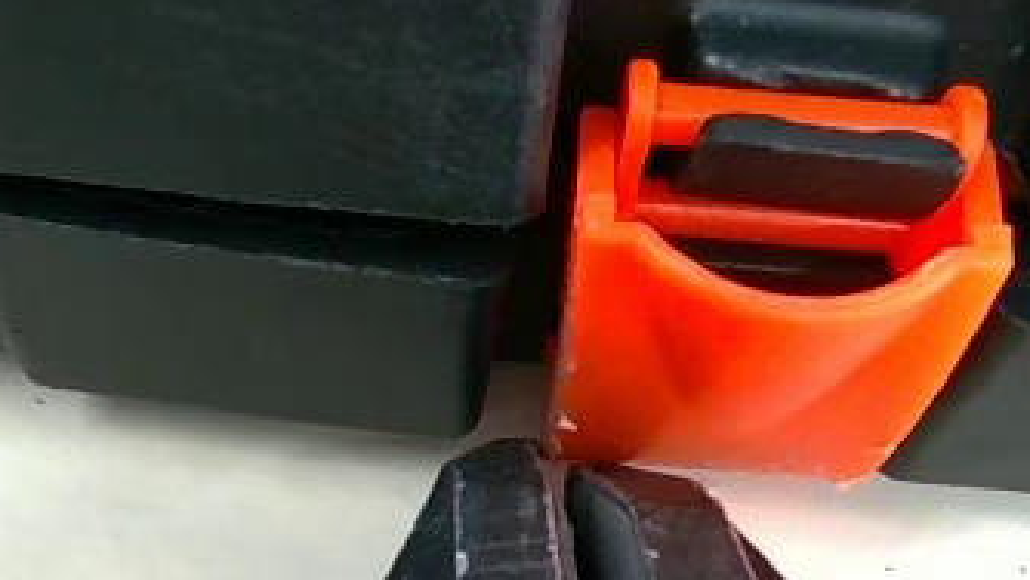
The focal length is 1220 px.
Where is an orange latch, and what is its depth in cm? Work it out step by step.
Pixel: (686, 365)
Opposite edges: (572, 258), (996, 291)
Size in pixels = sqrt((996 - 572)^2 + (291 - 258)^2) = 425 px
True size: about 2.5 cm
Distance = focal length * true size / size in pixels = 1220 * 2.5 / 425 = 7.2 cm
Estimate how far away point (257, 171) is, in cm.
7.3
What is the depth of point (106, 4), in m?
0.064
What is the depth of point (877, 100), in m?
0.071
